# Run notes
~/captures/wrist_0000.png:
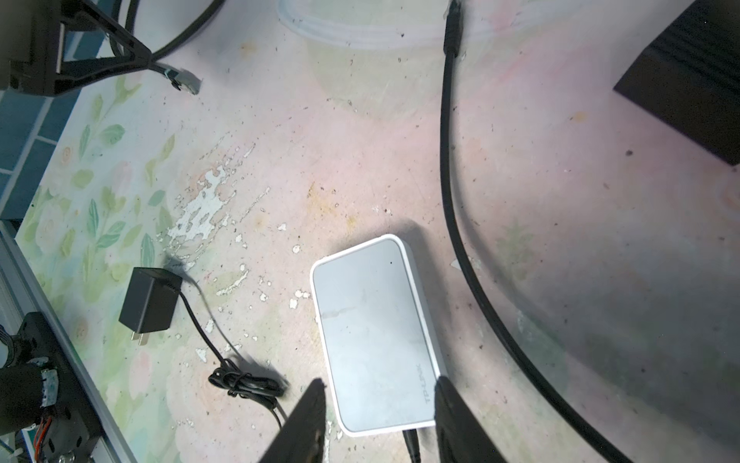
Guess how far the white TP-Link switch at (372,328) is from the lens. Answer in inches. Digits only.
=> 6.3
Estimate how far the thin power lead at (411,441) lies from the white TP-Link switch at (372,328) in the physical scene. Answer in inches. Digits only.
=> 2.5
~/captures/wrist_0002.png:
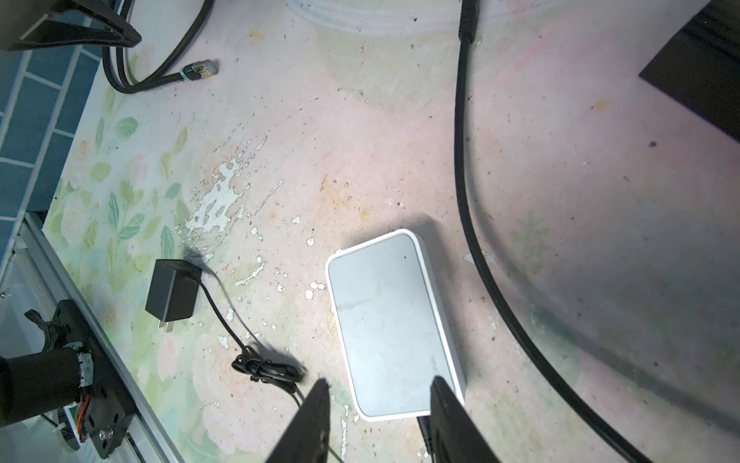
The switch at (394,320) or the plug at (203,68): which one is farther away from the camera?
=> plug
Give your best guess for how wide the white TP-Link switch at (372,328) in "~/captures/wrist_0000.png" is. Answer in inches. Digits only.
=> 2.8
